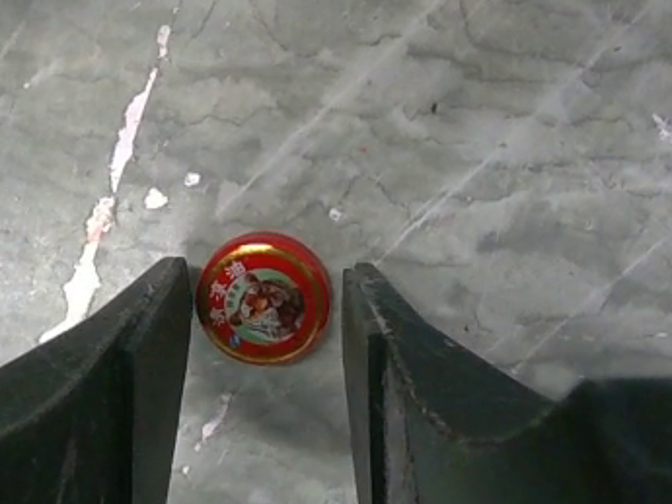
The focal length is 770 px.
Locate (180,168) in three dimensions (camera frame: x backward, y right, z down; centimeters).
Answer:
(-14.9, -3.1, -1.6)

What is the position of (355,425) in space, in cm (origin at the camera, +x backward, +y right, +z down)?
(-13.0, 0.3, 2.8)

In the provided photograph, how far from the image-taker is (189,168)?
0.487 ft

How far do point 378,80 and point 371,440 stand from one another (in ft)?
0.226

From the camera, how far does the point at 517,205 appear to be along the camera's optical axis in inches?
5.90

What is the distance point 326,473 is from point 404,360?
0.079m

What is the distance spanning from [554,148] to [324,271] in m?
0.050

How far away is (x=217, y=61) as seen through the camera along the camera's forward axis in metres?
0.143

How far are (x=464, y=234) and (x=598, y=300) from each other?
0.098 feet

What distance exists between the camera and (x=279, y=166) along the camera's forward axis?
0.486 feet

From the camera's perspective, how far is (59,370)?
90 mm

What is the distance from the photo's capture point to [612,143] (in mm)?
146

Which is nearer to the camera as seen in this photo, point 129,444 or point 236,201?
point 129,444

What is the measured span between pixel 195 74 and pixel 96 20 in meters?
0.022

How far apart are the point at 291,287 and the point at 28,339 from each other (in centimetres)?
5.8

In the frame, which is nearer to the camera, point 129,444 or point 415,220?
point 129,444

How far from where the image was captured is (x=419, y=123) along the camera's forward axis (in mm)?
146

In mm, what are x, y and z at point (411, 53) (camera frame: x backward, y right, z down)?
(-142, 14, -37)

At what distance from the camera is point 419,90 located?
0.144m

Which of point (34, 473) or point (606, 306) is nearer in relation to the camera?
point (34, 473)

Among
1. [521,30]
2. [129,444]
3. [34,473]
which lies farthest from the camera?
[521,30]

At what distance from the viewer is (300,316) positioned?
14.9 cm

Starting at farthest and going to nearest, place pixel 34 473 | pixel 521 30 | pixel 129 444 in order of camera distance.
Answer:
pixel 521 30, pixel 129 444, pixel 34 473
